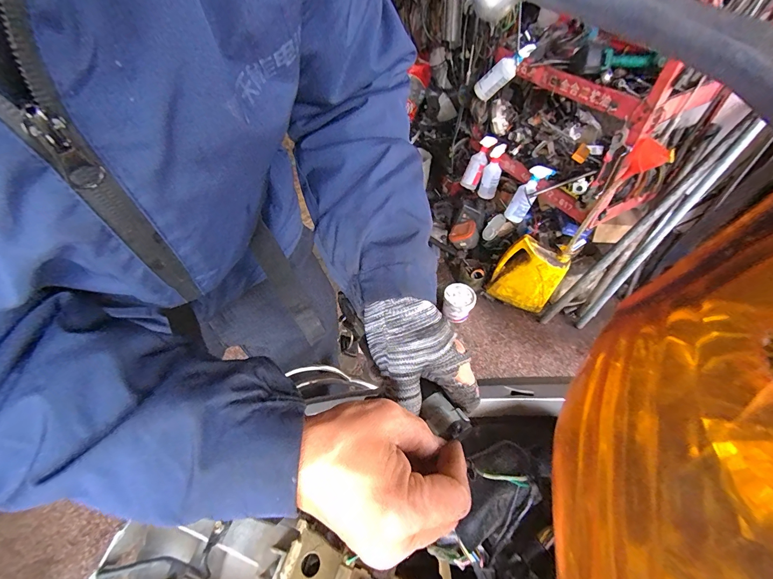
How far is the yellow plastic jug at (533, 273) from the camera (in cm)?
128.3
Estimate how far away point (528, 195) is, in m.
1.240
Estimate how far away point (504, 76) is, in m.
1.141
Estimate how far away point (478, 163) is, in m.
1.407
